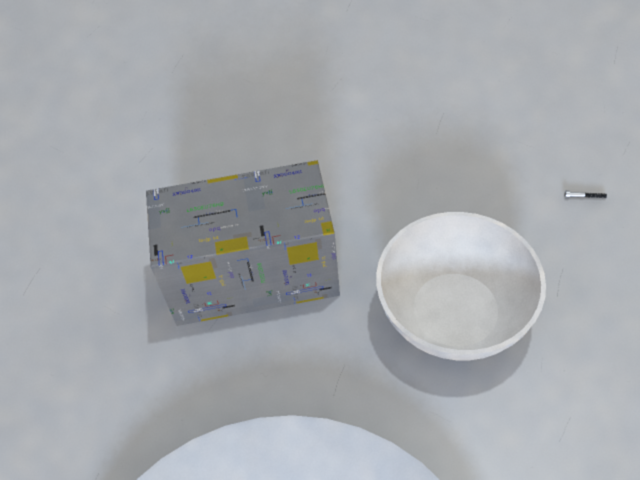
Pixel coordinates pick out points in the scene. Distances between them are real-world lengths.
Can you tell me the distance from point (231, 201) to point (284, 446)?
162 mm

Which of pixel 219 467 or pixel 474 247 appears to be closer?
pixel 219 467

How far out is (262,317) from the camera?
1.856 feet

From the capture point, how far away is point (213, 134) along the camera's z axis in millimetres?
670

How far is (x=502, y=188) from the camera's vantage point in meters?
0.618

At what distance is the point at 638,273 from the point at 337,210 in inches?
8.85

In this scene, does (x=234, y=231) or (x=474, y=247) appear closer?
(x=234, y=231)

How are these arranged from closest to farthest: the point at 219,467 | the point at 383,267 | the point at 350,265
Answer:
the point at 219,467
the point at 383,267
the point at 350,265

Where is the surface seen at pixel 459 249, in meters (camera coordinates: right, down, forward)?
(0.100, 0.007, 0.567)

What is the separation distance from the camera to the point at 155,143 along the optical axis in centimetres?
66.9

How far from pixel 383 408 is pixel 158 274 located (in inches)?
6.73

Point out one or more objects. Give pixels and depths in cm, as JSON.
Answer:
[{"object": "box", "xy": [243, 243], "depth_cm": 50.7}]

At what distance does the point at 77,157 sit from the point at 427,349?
1.138ft

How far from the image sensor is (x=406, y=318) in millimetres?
546

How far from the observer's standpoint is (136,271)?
1.954 feet

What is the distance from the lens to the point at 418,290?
1.852ft

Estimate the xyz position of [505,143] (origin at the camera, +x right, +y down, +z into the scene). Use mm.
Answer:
(151, -78, 644)

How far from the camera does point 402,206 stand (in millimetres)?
614
